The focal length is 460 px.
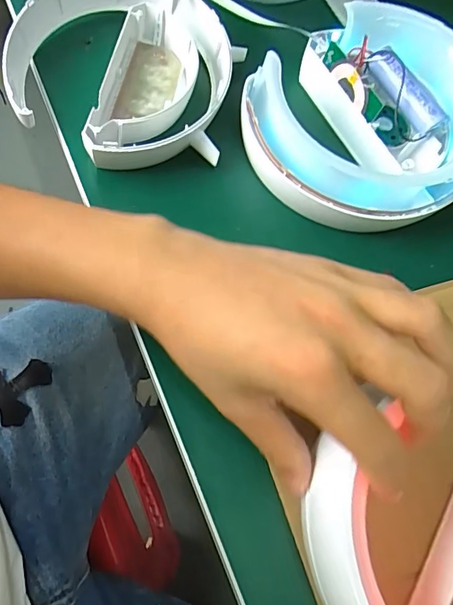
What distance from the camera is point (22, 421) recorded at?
353 millimetres

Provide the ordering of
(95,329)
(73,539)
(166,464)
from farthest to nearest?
(166,464) > (95,329) > (73,539)

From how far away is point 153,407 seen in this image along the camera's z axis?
1.575 ft

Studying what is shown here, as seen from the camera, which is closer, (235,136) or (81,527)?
(235,136)

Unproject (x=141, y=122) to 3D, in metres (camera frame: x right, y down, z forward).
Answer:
(-0.057, -0.118, 0.295)

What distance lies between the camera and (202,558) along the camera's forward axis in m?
0.835

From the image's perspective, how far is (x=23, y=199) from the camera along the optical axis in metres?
0.250

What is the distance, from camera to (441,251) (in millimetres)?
345

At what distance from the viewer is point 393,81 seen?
33.0 cm

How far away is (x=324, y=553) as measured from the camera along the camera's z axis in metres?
0.228

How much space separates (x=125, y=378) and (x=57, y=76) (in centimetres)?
26.5

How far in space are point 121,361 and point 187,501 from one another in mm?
566

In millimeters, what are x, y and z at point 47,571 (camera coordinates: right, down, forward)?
(-132, 196, 325)

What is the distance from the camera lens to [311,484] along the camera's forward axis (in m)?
0.237

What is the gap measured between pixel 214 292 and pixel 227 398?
0.166 ft

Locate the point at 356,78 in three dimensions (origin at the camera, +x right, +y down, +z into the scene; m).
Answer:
(0.081, -0.146, 0.317)

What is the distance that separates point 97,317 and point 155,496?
0.461m

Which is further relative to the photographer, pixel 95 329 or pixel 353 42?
pixel 95 329

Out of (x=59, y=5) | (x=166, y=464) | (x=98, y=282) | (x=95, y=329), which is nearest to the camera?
(x=98, y=282)

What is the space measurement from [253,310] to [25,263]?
0.404ft

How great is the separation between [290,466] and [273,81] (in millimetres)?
235

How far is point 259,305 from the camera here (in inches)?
8.05

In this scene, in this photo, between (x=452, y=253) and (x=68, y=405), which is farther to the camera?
(x=68, y=405)
